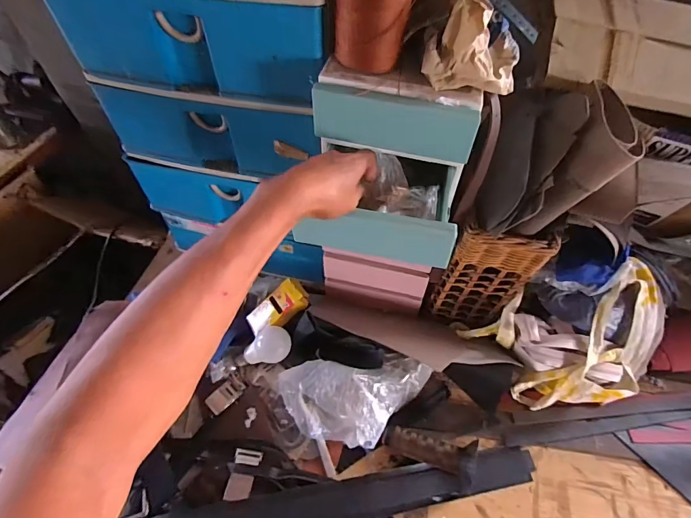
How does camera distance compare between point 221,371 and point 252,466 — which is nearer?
point 252,466

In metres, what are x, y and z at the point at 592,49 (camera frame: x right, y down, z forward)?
(0.334, -0.284, 0.480)

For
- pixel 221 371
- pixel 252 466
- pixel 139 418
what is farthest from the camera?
pixel 221 371

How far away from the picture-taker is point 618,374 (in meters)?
0.620

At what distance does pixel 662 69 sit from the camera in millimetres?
484

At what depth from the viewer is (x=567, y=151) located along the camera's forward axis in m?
0.436

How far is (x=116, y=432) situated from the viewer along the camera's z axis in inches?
10.10

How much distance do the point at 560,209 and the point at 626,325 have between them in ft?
0.916

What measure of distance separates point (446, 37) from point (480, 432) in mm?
600

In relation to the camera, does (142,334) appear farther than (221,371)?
No

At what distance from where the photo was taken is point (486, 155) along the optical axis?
0.452 metres

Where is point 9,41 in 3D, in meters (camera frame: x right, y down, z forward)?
(-1.122, -0.739, 1.354)

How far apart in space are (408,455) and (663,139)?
0.597 m

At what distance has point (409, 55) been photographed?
1.493 feet

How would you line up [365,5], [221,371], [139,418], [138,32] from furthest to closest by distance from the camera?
1. [221,371]
2. [138,32]
3. [365,5]
4. [139,418]

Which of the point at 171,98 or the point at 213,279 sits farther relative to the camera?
the point at 171,98

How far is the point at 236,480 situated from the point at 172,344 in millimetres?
418

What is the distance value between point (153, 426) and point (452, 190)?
0.393m

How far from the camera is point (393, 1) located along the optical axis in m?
0.368

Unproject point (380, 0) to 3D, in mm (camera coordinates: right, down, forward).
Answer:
(36, -258, 367)

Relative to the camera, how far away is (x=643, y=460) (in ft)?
2.057

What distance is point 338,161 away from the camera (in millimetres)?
372

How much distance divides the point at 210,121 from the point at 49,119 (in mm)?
1035
